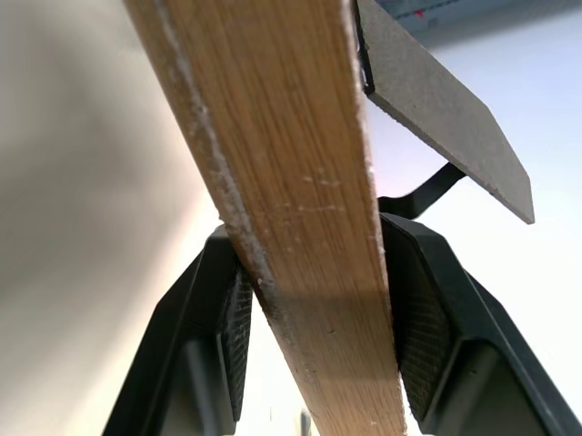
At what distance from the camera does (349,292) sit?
67 mm

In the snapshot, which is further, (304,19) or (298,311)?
(298,311)

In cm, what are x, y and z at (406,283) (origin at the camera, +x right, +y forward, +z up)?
(2.4, 7.2, -1.3)

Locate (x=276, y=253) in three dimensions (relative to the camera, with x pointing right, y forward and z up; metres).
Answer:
(-0.002, 0.065, -0.007)

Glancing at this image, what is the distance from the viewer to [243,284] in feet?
0.25

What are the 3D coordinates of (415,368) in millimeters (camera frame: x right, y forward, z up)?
(26, 71, -30)

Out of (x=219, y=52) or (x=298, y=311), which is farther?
(x=298, y=311)

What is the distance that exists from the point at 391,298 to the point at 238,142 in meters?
0.05

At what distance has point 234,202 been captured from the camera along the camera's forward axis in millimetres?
62

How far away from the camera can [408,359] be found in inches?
2.92

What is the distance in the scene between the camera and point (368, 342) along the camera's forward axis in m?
0.07

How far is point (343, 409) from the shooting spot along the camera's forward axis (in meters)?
0.10

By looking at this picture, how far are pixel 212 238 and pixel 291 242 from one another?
24mm

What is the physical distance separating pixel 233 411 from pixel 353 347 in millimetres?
28

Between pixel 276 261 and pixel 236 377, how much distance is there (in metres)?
0.03

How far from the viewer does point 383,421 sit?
0.325 ft

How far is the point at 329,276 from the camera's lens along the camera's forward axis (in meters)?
0.07

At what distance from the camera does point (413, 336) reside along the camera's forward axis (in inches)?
2.75

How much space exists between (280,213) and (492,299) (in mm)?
39
